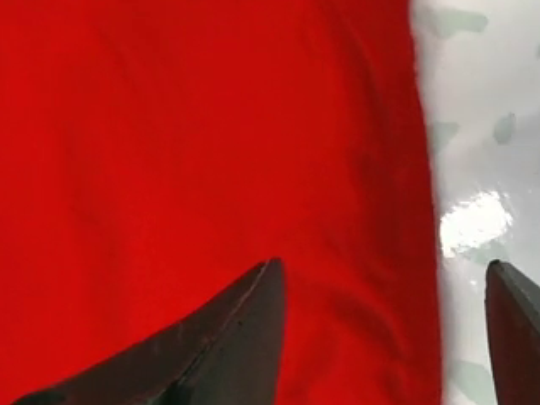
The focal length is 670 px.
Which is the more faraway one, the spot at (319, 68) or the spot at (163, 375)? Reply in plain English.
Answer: Farther: the spot at (319, 68)
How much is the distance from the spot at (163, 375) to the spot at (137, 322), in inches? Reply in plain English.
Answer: Roughly 6.7 in in a straight line.
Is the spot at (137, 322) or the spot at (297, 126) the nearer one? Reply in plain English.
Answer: Going with the spot at (297, 126).
